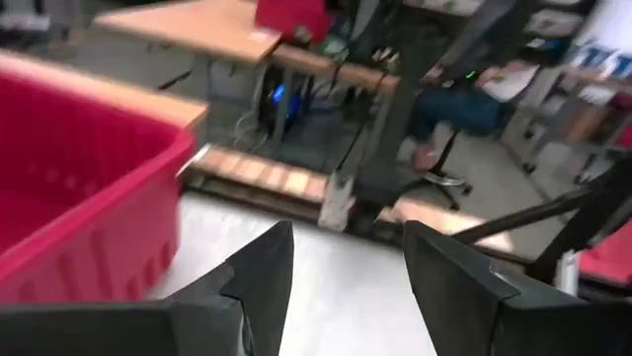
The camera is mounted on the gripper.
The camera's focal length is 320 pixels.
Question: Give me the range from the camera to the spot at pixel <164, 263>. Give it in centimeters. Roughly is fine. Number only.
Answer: 42

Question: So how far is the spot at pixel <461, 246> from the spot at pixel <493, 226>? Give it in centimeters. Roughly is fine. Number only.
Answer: 55

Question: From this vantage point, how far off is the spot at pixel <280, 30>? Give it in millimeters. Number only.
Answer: 1817

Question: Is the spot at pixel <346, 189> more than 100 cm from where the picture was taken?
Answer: no

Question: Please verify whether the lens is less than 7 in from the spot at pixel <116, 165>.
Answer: no

